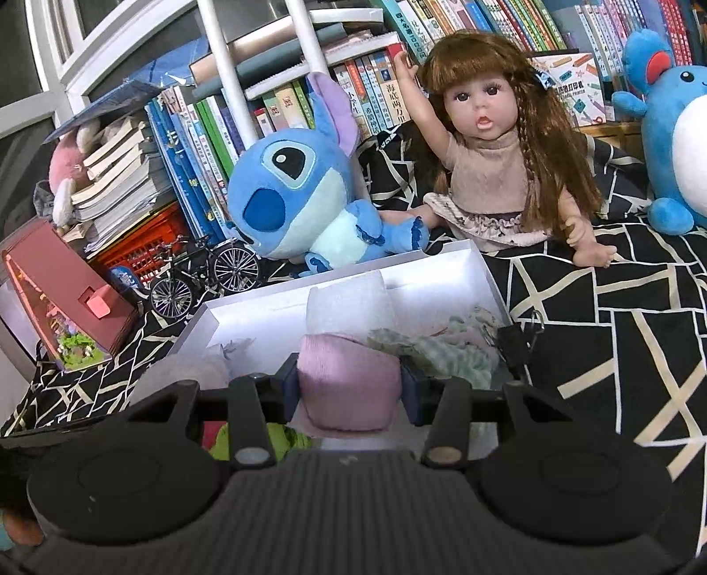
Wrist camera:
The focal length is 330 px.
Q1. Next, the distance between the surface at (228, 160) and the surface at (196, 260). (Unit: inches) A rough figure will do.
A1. 6 inches.

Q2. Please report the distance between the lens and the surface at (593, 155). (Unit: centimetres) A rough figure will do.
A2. 29 centimetres.

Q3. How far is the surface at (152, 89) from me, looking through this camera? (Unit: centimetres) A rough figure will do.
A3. 32 centimetres.

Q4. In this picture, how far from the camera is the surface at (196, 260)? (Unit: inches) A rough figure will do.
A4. 16 inches.

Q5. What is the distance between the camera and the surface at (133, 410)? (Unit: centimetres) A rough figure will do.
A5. 7 centimetres.

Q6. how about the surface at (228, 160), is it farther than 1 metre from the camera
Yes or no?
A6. No.

